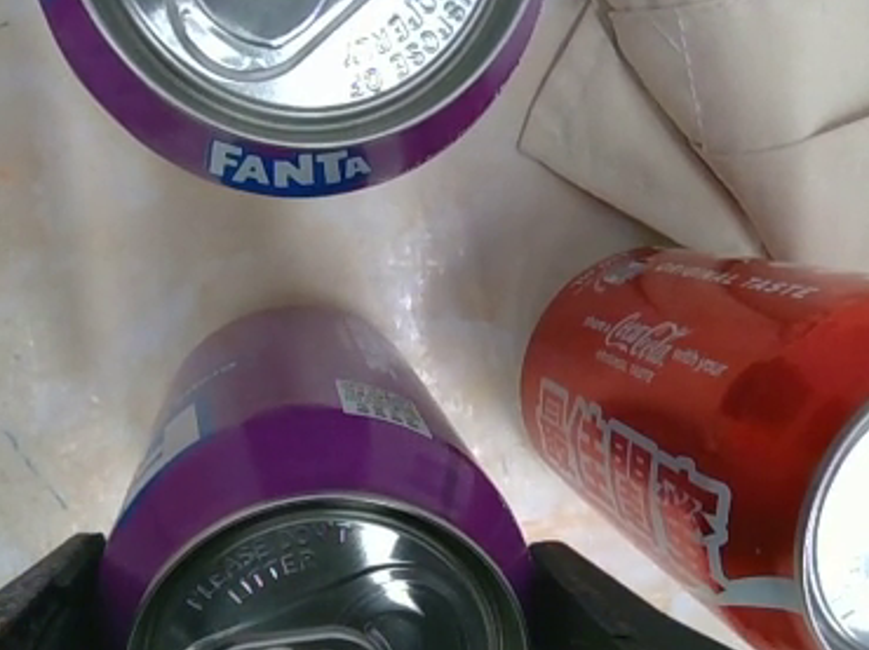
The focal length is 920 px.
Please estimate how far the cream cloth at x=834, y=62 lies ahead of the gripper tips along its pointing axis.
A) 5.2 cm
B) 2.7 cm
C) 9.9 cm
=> C) 9.9 cm
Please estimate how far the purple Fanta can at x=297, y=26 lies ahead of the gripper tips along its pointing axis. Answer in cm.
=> 1.9 cm
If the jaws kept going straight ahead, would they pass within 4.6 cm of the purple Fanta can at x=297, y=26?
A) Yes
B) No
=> B) No
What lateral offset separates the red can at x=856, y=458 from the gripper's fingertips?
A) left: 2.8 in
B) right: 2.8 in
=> B) right: 2.8 in
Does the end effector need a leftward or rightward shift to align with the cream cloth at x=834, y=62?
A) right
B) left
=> A) right
